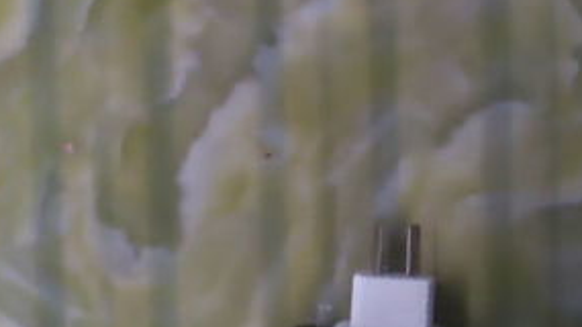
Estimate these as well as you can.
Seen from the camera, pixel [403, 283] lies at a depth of 310mm.
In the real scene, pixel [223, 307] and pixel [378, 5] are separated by 121mm, point to point.
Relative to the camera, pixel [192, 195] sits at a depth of 335mm.
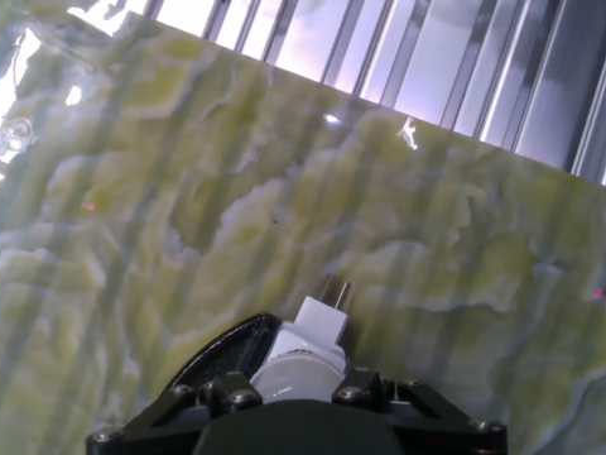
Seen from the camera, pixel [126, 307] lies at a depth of 342mm.
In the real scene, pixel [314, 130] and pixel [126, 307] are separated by 156mm, point to point.
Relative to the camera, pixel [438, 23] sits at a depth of 364mm.
